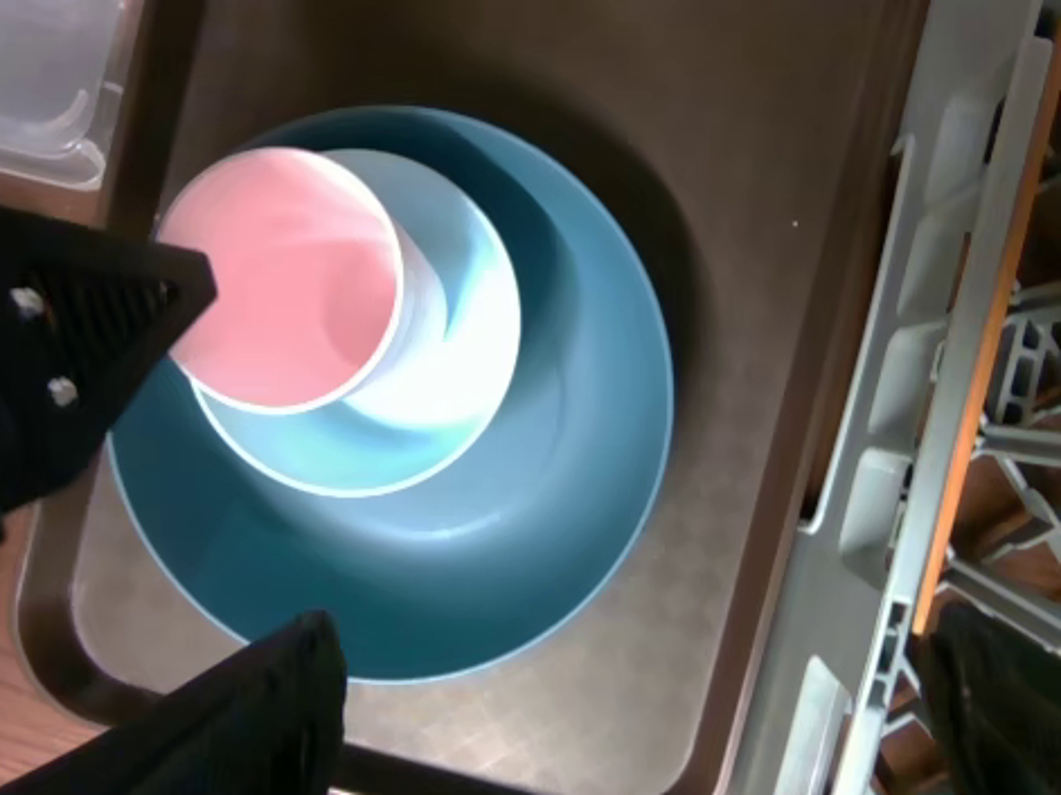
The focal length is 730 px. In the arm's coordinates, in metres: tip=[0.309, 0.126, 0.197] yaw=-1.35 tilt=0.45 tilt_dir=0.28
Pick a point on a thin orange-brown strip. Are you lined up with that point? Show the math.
Thin orange-brown strip: pixel (990, 338)
Spot straight below the gripper: (636, 515)
Gap right in the picture ≈ 0.098 m
Gap up in the picture ≈ 0.056 m
Picture right, in the arm's axes = (cos(yaw), sin(yaw)) = (cos(-1.35), sin(-1.35)) = (0.219, -0.976)
Picture up, in the arm's axes = (-sin(yaw), cos(yaw)) = (0.976, 0.219)
Move = gap right × picture right + gap up × picture up = 0.098 × (0.219, -0.976) + 0.056 × (0.976, 0.219) = (0.076, -0.083) m
New position = tip + move = (0.309, 0.126) + (0.076, -0.083) = (0.385, 0.043) m
Length of the move = √(0.076² + (-0.083)²) = 0.113 m
Lined up (within 0.02 m)? 0.113 ≥ 0.02, so no
